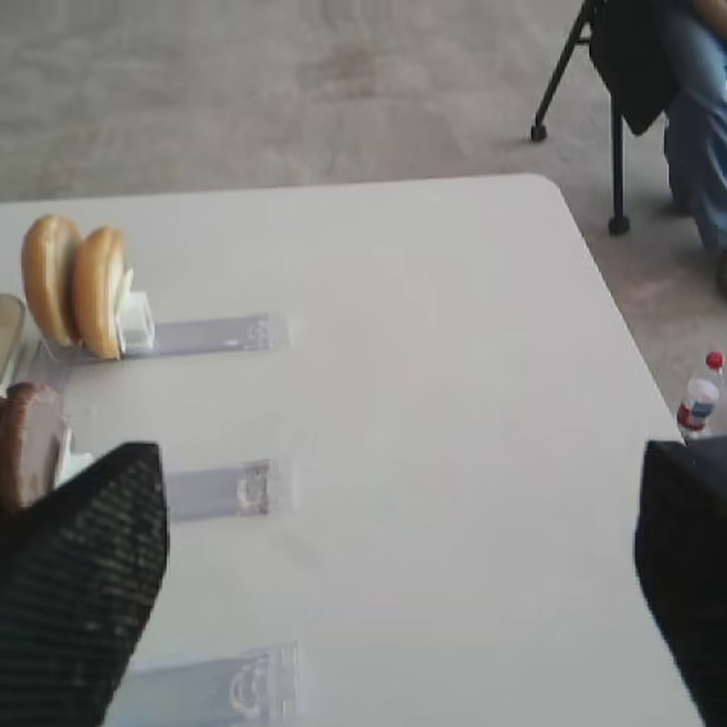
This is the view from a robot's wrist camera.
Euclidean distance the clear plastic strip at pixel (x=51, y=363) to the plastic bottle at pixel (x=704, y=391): 132.4 cm
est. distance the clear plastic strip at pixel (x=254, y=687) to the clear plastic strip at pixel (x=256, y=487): 12.8 cm
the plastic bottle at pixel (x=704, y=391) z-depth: 154.6 cm
